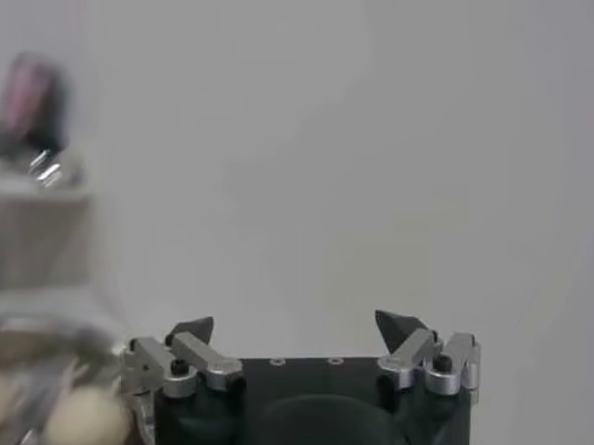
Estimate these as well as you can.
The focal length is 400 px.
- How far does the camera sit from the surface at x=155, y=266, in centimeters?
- 75.0 centimeters
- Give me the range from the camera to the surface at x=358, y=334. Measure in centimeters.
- 49.0 centimeters
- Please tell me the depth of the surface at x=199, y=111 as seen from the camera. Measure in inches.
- 26.5 inches
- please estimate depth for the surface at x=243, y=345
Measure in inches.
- 24.0 inches
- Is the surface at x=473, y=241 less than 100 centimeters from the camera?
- yep
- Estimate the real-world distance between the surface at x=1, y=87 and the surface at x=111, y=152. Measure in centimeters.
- 50.3 centimeters
